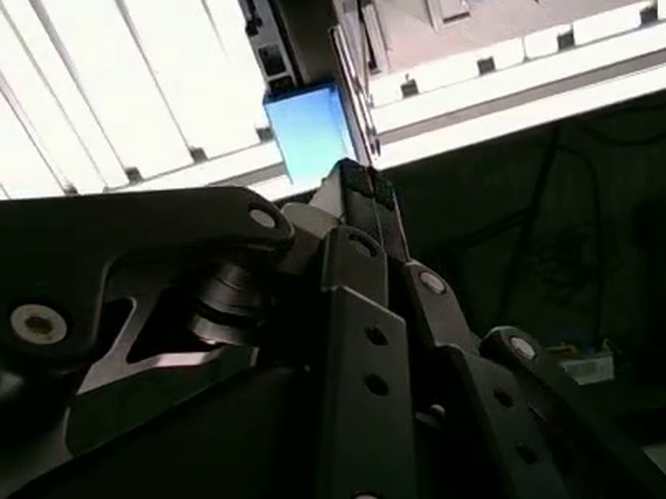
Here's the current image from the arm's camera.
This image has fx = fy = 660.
Estimate the true distance between the grey tray near 589,2 and the surface at 151,280. Give it in millimetres. A rough figure will do.
about 283 millimetres
Report the depth value at the grey tray near 589,2. Give it in millimetres. A rough figure will do.
about 306 millimetres
What's the z-distance of the surface at 90,465 from the camera, in millimetres? A rough figure will do.
about 65 millimetres
Estimate the camera's range to the surface at 333,86. Give it in millimetres. A rough figure will do.
about 174 millimetres
